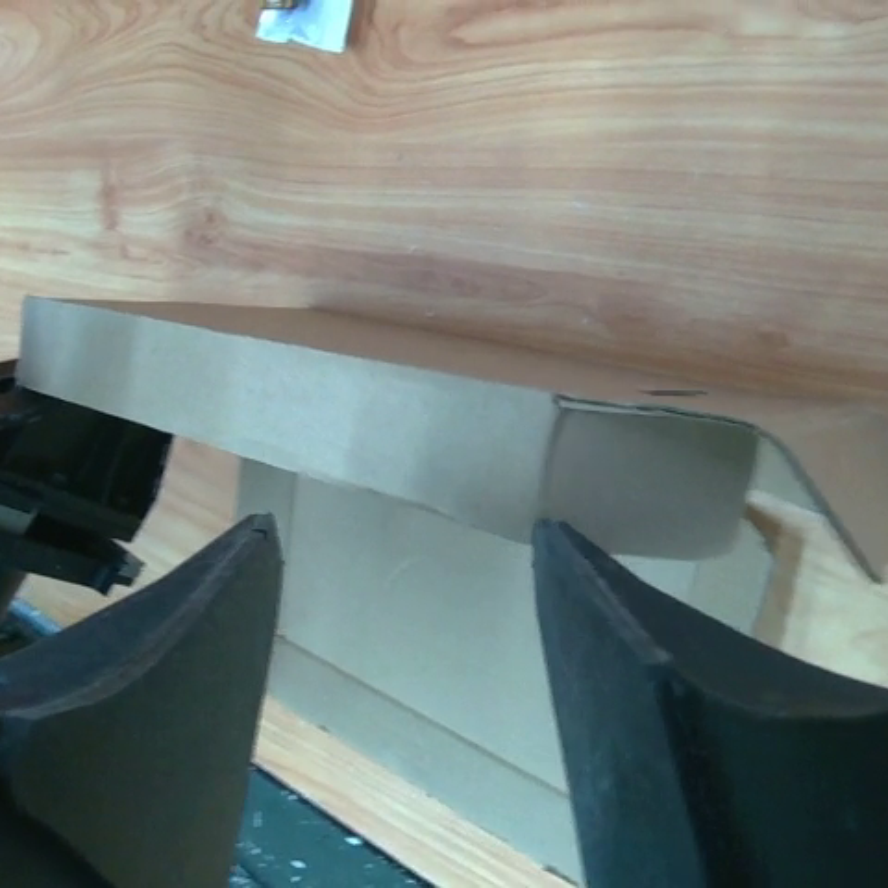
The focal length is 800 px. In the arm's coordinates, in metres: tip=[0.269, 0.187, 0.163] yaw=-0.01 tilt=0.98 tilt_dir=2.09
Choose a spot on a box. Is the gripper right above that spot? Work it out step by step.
Box: at (419, 439)
Where the gripper would land: (453, 517)
Error right in the picture ≈ -0.009 m
Error up in the picture ≈ 0.017 m
Picture right, in the arm's axes = (cos(yaw), sin(yaw)) = (cos(-0.01), sin(-0.01)) = (1.000, -0.010)
Picture up, in the arm's axes = (-sin(yaw), cos(yaw)) = (0.010, 1.000)
Move = error right × picture right + error up × picture up = -0.009 × (1.000, -0.010) + 0.017 × (0.010, 1.000) = (-0.009, 0.017) m
New position = tip + move = (0.269, 0.187) + (-0.009, 0.017) = (0.260, 0.204) m
Length of the move = √((-0.009)² + 0.017²) = 0.019 m
Lined up (within 0.02 m)? 0.019 < 0.02, so yes
